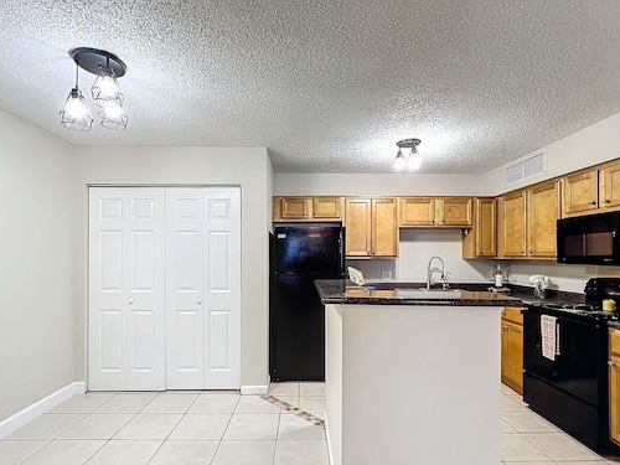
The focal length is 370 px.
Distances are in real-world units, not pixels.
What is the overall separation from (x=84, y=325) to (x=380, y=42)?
3558 millimetres

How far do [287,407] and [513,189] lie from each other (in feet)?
10.9

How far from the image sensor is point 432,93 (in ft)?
8.14

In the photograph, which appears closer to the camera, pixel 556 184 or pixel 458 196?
pixel 556 184

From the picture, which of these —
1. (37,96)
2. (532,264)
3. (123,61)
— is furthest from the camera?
(532,264)

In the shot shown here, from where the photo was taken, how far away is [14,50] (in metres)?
2.00

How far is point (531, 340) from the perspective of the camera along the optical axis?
3.14 metres

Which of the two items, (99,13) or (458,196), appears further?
(458,196)

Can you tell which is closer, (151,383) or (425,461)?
(425,461)

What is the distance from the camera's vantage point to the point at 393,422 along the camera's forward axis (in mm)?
1793

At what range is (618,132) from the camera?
2.80 meters

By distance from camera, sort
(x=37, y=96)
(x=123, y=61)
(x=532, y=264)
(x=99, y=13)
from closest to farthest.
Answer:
(x=99, y=13) → (x=123, y=61) → (x=37, y=96) → (x=532, y=264)

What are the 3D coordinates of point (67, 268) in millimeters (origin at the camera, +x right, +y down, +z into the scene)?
(-2283, 348, 3475)

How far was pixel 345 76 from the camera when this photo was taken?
2.25m

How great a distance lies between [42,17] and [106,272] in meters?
2.49

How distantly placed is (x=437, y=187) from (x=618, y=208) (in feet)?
6.96

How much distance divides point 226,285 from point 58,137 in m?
2.02

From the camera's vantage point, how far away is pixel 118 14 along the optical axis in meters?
1.69

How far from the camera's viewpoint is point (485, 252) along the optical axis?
14.8 feet

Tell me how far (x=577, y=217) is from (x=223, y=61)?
3.02m

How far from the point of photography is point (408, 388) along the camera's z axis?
181 cm

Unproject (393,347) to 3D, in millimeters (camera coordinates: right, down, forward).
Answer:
(418, 581, 1817)

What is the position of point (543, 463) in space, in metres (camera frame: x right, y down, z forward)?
(1.51, 1.50, 2.30)
